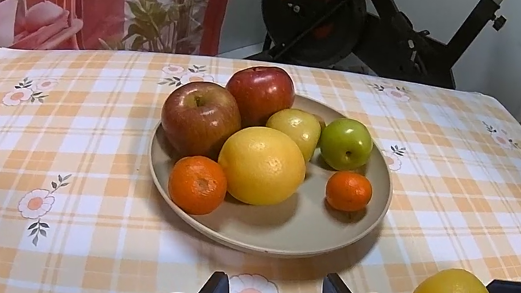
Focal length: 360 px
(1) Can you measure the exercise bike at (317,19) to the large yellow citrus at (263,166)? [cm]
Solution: They're about 123.0 cm apart.
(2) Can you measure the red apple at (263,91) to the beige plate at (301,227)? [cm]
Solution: They're about 11.6 cm apart.
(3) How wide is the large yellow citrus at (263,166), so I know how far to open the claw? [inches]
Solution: About 2.2 in across.
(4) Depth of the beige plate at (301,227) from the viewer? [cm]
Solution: Close to 26.6 cm.
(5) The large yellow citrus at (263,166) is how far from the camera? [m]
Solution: The camera is 0.237 m from the large yellow citrus at (263,166).
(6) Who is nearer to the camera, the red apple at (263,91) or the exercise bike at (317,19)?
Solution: The red apple is nearer the lens.
